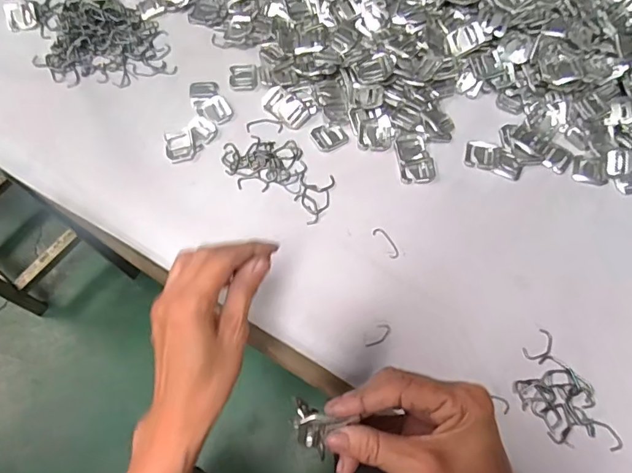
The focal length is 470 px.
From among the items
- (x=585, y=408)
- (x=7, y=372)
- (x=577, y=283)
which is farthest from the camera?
(x=7, y=372)

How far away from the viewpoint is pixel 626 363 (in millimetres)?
409

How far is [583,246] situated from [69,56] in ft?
1.930

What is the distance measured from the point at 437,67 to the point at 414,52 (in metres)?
0.035

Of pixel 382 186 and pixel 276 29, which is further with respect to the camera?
pixel 276 29

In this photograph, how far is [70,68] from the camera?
53.5 centimetres

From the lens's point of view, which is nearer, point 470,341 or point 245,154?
point 470,341

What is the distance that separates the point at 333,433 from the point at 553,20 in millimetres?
489

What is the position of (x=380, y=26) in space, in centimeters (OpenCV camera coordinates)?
(7.3, -24.1, 53.6)

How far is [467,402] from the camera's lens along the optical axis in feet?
0.828

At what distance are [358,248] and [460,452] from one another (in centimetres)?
23.0

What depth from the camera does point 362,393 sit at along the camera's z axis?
0.257 meters

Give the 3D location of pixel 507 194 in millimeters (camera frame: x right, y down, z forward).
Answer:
(192, -42, 470)

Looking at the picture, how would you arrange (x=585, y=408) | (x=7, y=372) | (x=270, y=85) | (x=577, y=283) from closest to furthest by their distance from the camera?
(x=585, y=408), (x=577, y=283), (x=270, y=85), (x=7, y=372)

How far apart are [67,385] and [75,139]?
36.40 inches

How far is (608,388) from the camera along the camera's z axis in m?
0.399

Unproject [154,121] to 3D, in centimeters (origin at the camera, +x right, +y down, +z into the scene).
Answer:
(-17.4, -12.5, 50.6)

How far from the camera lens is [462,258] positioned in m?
0.442

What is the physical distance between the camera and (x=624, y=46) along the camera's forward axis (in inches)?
19.24

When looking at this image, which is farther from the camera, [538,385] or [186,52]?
[186,52]

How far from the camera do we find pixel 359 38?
1.748 feet

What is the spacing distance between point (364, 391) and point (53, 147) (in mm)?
423

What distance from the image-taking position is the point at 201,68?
0.535 m
